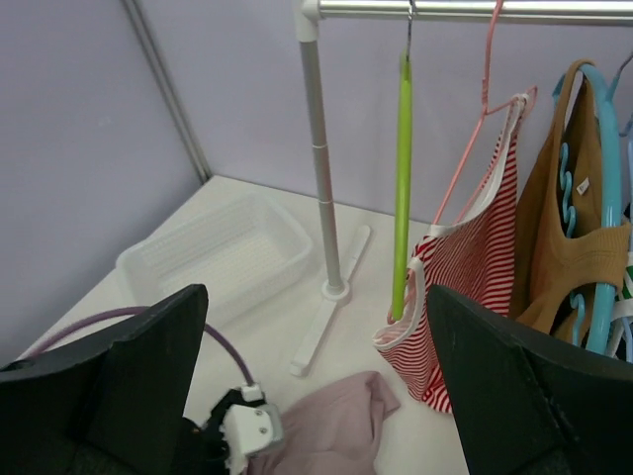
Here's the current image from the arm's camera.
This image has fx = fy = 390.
The spot at [48, 448] has a depth from the camera of 6.4 centimetres.
Out of the spot at [56, 54] and the spot at [475, 99], closest to the camera is the spot at [475, 99].
Between the spot at [48, 448] and the spot at [475, 99], the distance is 70.3 centimetres.
The estimated distance from the spot at [120, 410] to the spot at [56, 54] is 89.0 centimetres.
Between the spot at [120, 410] and the spot at [289, 103], the object deeper in the scene is the spot at [289, 103].
Subtracting the depth of the spot at [177, 372] from that of the spot at [191, 125] gives 91.7 centimetres.
A string stretched from the spot at [289, 103] to the spot at [177, 372] would measure 78.5 centimetres.
